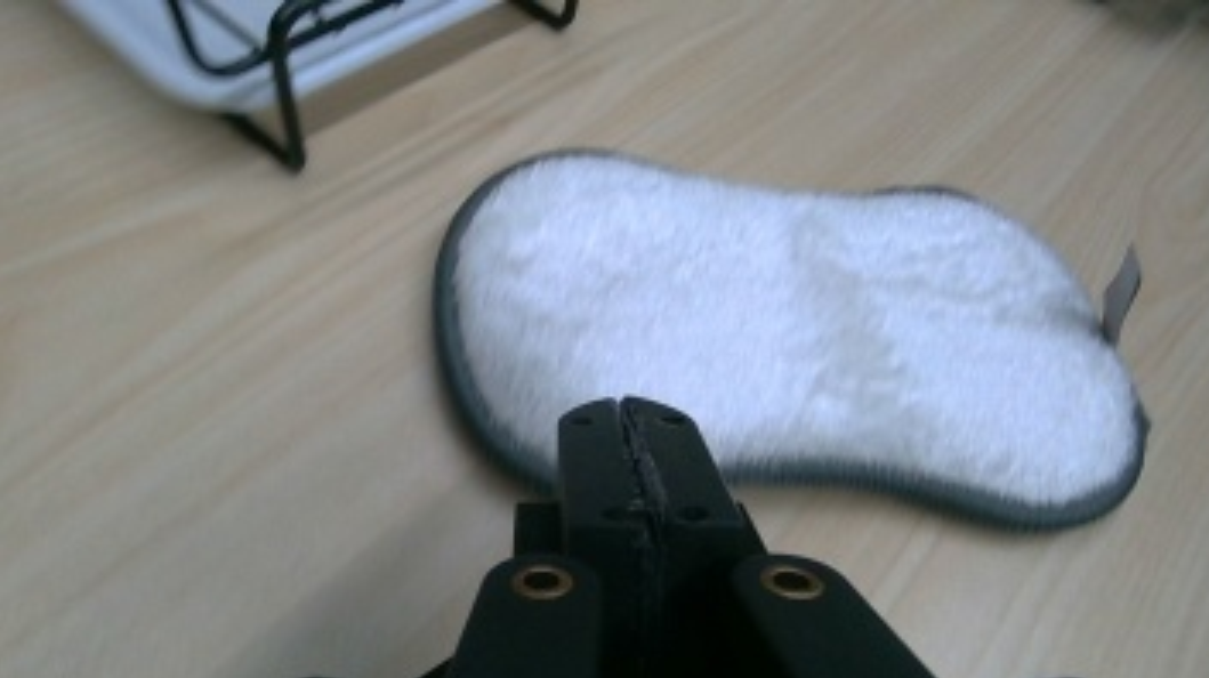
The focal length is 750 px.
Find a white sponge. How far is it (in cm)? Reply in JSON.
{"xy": [864, 333], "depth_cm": 18.0}
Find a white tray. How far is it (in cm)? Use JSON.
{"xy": [371, 42], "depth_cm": 18.4}
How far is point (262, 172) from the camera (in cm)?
19.0
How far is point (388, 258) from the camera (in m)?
0.18
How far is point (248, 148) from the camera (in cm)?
19.4
